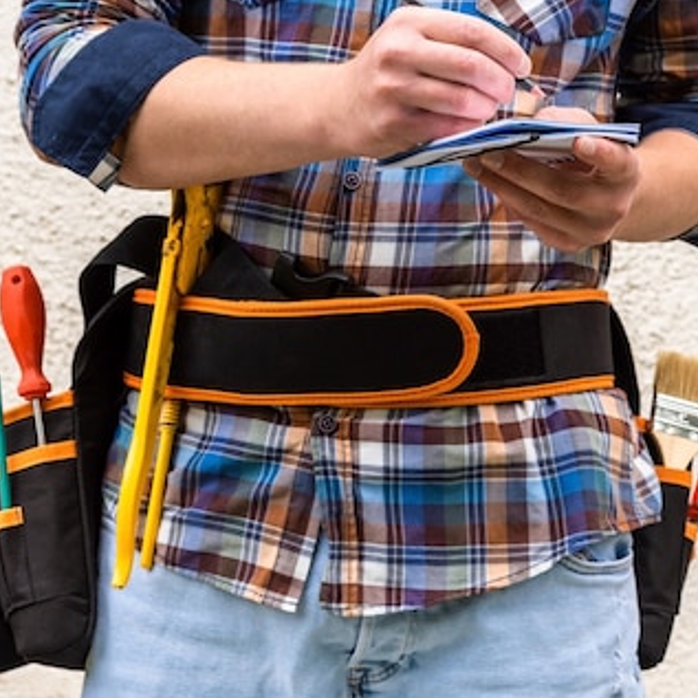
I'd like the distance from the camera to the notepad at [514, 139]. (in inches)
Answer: I'd estimate 56.0 inches.
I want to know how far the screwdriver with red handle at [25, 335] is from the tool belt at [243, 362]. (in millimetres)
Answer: ~230 millimetres
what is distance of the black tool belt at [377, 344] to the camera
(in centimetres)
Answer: The depth is 164.6 centimetres.
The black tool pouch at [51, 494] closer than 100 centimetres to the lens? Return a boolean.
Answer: False
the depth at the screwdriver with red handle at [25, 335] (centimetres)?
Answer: About 182.2 centimetres from the camera.
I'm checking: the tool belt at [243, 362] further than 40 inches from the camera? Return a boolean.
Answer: True
